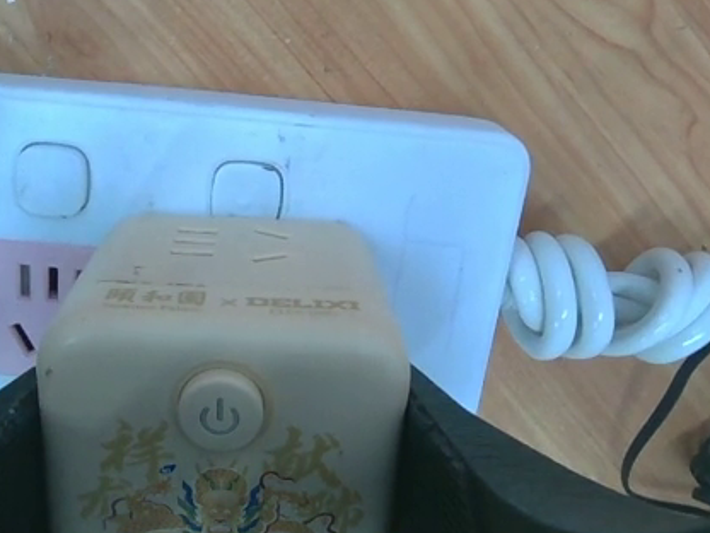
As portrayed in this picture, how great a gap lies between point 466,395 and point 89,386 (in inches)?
4.01

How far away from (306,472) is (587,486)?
4.5 cm

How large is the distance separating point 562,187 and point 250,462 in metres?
0.123

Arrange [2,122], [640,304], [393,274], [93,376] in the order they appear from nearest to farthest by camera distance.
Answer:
[93,376], [2,122], [393,274], [640,304]

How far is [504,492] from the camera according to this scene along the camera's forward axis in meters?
0.079

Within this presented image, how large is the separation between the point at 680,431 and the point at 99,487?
0.593 feet

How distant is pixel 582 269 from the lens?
176mm

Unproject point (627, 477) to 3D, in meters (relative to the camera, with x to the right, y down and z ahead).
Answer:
(0.080, 0.063, 0.229)

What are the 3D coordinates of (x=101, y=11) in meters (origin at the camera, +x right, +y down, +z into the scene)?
(-0.061, -0.061, 0.169)

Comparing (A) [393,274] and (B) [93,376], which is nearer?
(B) [93,376]

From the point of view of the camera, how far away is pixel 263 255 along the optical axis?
0.134 metres

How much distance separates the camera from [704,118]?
0.649 feet

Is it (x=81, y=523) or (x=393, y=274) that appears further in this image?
(x=393, y=274)

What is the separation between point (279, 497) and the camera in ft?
0.369

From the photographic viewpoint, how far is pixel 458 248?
16.6 centimetres

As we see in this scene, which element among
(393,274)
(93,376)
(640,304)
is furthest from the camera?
(640,304)

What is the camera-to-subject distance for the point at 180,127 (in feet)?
0.492

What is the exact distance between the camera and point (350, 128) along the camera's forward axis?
0.508ft

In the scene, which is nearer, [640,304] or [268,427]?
[268,427]

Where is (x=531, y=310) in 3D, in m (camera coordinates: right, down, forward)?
(0.040, 0.010, 0.177)

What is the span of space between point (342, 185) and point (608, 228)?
8.4 cm

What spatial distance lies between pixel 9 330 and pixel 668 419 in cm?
18.5

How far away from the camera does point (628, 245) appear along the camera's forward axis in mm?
207
